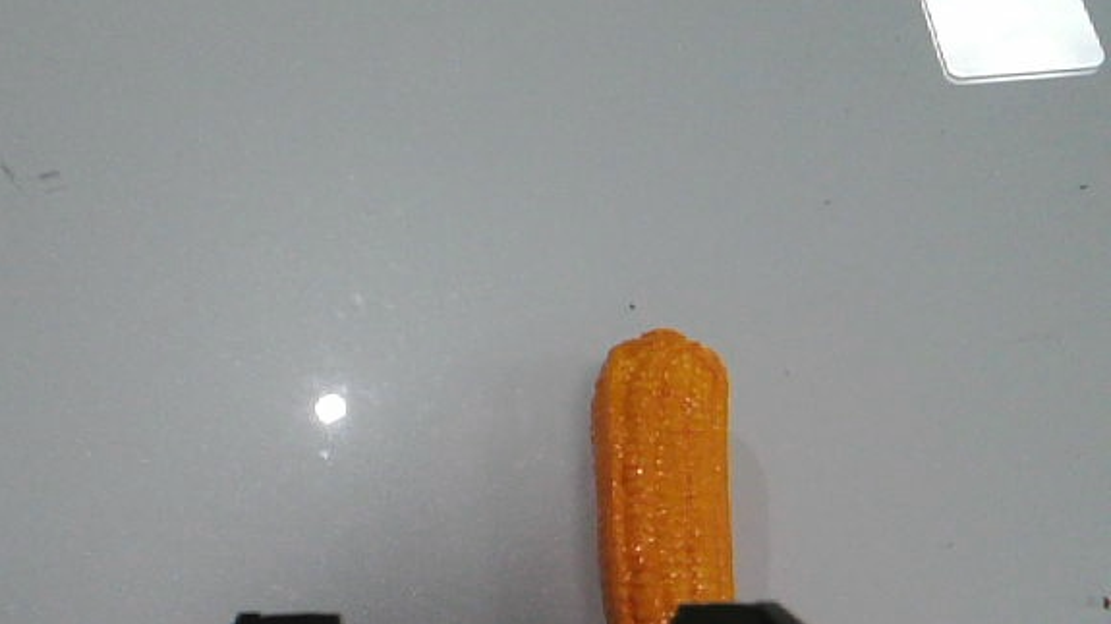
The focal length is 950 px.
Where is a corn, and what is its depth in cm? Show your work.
Pixel: (661, 387)
Edges: (599, 537), (730, 533)
Apparent size = sqrt((730 - 599)^2 + (537 - 533)^2) = 131 px
Physical size ≈ 4.0 cm
Depth = focal length * physical size / apparent size = 950 * 4.0 / 131 = 29.0 cm
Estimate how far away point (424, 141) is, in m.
0.432
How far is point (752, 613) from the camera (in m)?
0.108
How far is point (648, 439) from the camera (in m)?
0.303
